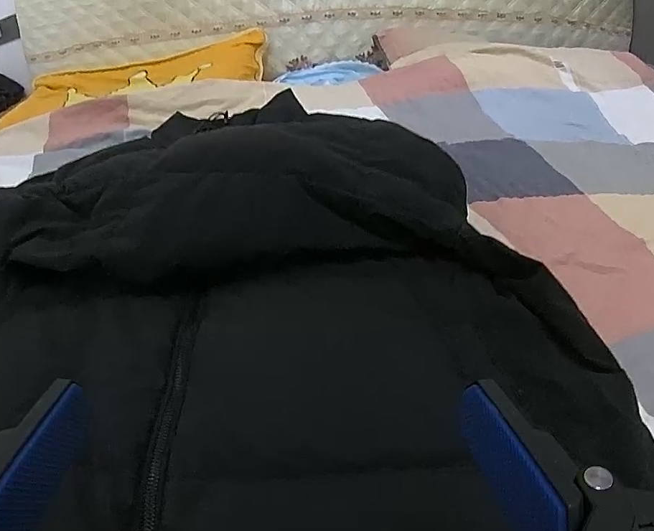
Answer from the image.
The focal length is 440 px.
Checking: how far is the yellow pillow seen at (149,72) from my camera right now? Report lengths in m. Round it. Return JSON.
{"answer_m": 0.83}
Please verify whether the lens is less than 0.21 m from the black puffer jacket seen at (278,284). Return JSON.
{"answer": false}
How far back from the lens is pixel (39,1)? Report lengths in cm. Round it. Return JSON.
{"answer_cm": 84}
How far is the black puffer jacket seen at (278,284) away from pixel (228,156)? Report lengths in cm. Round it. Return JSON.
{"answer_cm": 11}
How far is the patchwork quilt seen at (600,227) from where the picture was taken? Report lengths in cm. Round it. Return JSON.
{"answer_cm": 43}
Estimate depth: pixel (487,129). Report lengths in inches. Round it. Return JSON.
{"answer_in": 25}
